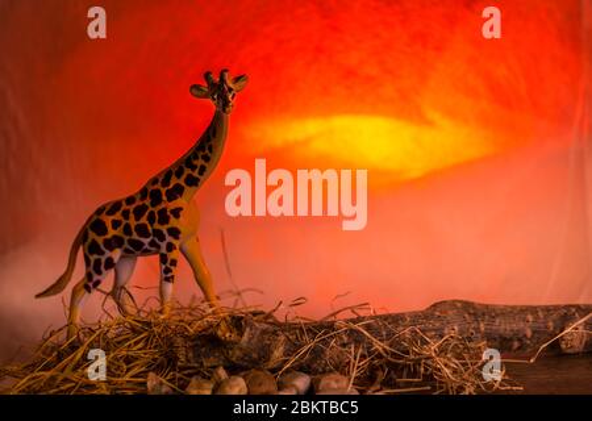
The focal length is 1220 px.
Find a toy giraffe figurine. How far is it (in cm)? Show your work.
Position in the image: (154, 217)
Endpoints: (70, 336), (246, 78)
Size in the image = √((246 - 70)² + (336 - 78)²) = 312 px
True size ≈ 17.3 cm
Depth = focal length · true size / size in the image = 1220 · 17.3 / 312 = 67.6 cm
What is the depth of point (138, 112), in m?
0.713
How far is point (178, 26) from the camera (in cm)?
71.3
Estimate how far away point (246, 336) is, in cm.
60.6
